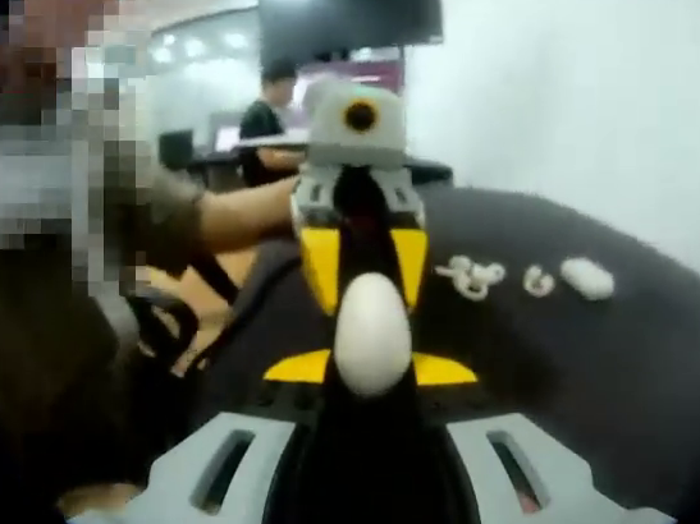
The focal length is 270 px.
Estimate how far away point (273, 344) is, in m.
0.135
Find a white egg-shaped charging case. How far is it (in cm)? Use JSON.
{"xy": [371, 334], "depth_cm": 9.8}
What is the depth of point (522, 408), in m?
0.093
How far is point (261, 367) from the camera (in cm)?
11.7
